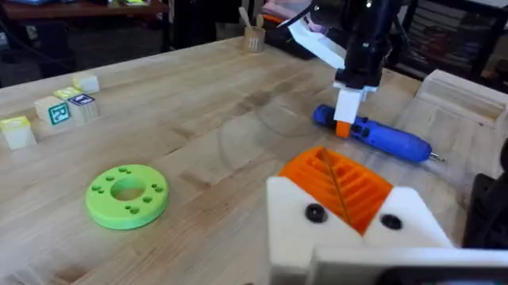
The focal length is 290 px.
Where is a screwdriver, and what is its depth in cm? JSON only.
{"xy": [386, 138], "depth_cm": 49.7}
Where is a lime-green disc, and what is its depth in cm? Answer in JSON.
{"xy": [128, 192], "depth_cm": 35.9}
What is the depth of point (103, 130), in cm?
45.8
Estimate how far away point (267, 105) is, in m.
0.599
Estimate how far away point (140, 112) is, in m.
0.511
